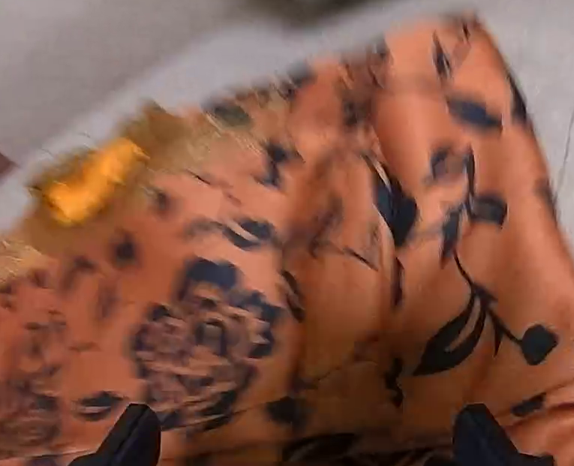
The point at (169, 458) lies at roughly 0.157 m from the camera.
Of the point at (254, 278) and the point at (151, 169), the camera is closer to the point at (254, 278).
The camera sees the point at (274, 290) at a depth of 0.176 m.
